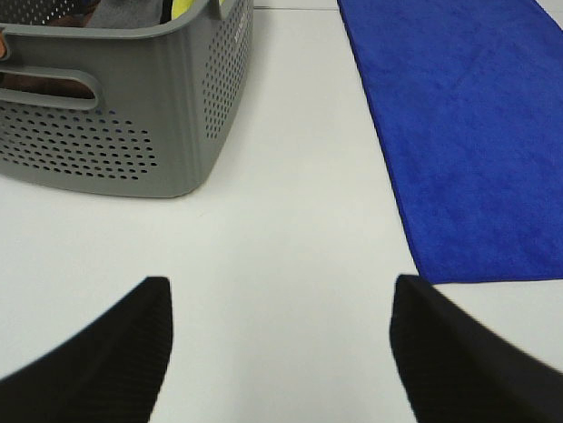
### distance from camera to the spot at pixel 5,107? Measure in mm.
350 mm from the camera.

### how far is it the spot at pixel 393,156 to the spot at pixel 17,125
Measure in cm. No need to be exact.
They're about 36 cm apart.

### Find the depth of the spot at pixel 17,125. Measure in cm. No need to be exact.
Close to 37 cm.

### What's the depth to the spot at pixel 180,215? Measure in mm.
Around 436 mm.

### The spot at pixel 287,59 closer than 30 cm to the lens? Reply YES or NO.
NO

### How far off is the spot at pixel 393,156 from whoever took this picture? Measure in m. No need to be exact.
Somewhere near 0.49 m.

